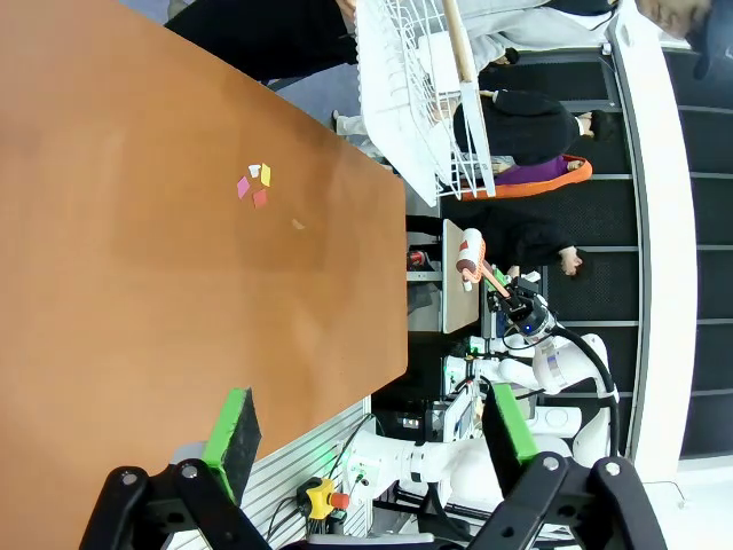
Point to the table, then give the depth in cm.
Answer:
(139, 285), 39.2 cm

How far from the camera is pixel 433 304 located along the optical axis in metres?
2.497

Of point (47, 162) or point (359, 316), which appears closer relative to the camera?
point (47, 162)

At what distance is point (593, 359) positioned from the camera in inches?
31.84

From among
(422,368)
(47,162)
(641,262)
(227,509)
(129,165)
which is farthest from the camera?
(641,262)

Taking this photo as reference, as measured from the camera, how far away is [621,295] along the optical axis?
3.225 metres

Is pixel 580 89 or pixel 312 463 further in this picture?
pixel 580 89

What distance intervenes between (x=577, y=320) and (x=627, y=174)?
4.625ft

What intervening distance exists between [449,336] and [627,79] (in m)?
3.001

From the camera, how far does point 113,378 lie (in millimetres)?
354

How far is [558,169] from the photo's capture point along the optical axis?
2656 millimetres

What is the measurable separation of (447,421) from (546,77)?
10.985 ft

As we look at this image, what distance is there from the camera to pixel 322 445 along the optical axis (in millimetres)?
945

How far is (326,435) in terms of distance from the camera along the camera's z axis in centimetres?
96.7

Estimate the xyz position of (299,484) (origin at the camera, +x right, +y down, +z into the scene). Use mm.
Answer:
(-148, 451, 842)

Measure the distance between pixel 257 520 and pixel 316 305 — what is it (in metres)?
0.436

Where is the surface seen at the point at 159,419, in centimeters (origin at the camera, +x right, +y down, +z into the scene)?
(-23.1, 15.5, 40.7)

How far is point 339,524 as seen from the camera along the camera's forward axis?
0.891m
